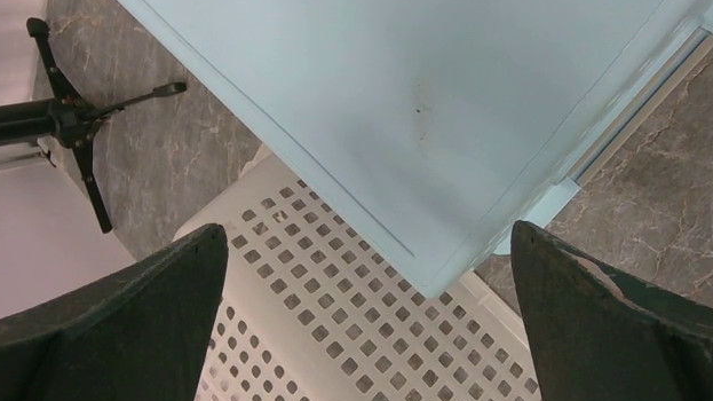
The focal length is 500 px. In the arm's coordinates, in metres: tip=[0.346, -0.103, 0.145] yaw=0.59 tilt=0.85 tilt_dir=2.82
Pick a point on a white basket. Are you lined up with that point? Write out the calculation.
White basket: pixel (349, 360)
Where the gripper would land if it went straight down: (436, 194)
Error right in the picture ≈ -0.046 m
Error up in the picture ≈ -0.092 m
Picture right, in the arm's axes = (cos(yaw), sin(yaw)) = (cos(0.59), sin(0.59)) = (0.831, 0.556)
Picture up, in the arm's axes = (-sin(yaw), cos(yaw)) = (-0.556, 0.831)
Move = error right · picture right + error up · picture up = -0.046 · (0.831, 0.556) + (-0.092) · (-0.556, 0.831) = (0.013, -0.102) m
New position = tip + move = (0.346, -0.103) + (0.013, -0.102) = (0.359, -0.205) m
Distance to move = √(0.013² + (-0.102)²) = 0.103 m
Lined up (within 0.02 m)? 0.103 ≥ 0.02, so no
